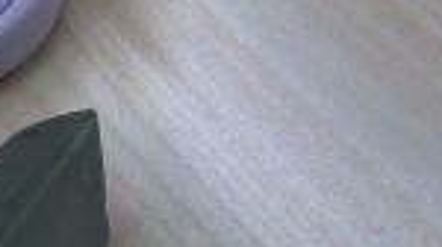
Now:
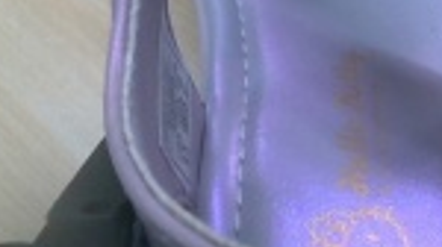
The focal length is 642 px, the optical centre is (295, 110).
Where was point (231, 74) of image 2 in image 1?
out of view
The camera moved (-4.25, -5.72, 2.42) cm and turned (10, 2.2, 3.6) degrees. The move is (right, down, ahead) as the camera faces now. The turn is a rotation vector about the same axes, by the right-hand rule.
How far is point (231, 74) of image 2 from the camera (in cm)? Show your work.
Same point in image 1: out of view, so can't triangulate
Estimated depth ≈ 10.9 cm
